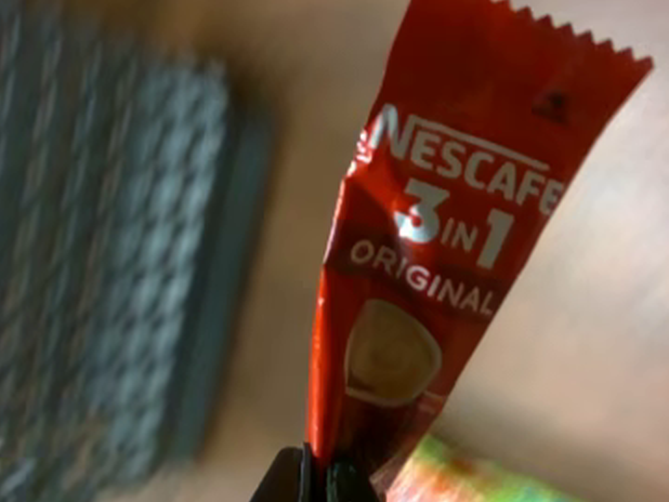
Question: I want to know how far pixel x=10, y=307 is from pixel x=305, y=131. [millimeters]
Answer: 217 mm.

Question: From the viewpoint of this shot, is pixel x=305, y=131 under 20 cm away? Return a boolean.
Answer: False

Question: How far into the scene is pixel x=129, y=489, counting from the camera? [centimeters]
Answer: 46.1 cm.

